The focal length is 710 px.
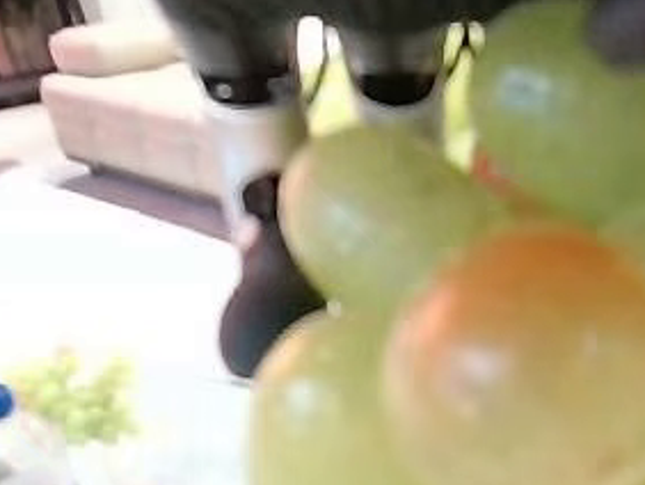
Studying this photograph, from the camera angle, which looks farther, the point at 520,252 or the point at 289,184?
the point at 289,184

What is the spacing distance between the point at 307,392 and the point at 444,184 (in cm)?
2.8

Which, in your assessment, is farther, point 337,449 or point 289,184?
point 289,184

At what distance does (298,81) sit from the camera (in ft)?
0.417

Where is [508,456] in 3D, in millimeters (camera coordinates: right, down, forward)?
(16, 19, 59)

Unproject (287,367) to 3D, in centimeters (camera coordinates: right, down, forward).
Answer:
(-0.4, 1.4, 8.0)

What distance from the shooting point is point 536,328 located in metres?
0.060

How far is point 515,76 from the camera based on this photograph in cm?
8.1

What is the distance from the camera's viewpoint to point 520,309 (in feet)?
0.203

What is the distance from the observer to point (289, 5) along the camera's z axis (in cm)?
9.8

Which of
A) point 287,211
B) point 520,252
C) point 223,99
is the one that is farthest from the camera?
point 223,99

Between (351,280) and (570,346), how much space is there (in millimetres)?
32

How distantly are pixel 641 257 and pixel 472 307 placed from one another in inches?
0.81

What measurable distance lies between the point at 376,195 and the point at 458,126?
6.0 centimetres

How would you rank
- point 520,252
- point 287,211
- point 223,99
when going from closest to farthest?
point 520,252
point 287,211
point 223,99

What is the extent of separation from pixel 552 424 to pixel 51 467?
596mm

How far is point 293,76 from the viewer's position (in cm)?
12.4

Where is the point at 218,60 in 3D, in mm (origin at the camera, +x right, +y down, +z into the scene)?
(-14, -25, 114)

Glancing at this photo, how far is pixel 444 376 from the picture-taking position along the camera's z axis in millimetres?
62

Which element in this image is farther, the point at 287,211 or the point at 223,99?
the point at 223,99

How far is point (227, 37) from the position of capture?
0.353 feet

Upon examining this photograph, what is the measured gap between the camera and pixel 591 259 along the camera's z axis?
0.066 m

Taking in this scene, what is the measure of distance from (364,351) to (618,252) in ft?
0.097
